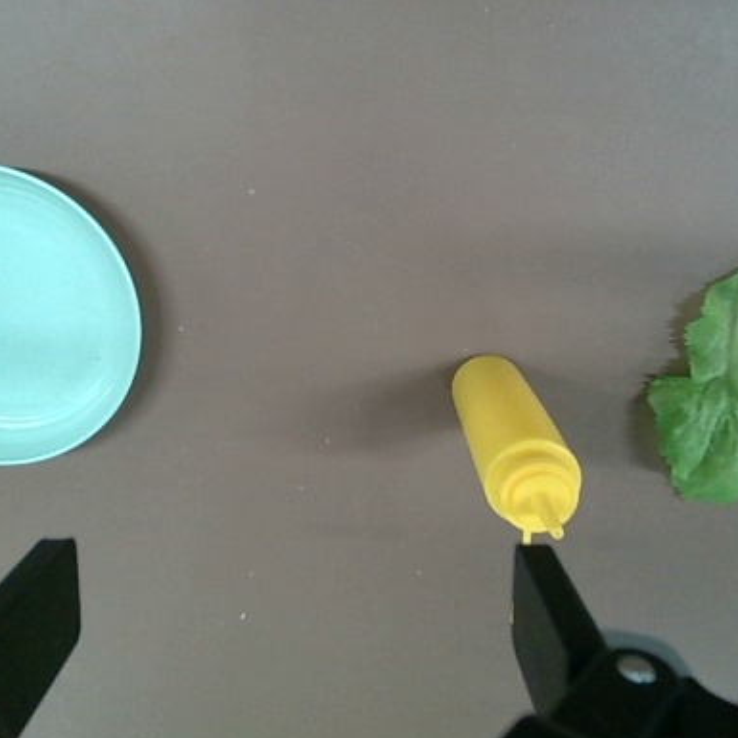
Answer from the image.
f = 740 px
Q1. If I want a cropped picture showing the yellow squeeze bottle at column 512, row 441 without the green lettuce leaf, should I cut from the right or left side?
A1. right

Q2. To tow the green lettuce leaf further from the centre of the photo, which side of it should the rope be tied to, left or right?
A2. right

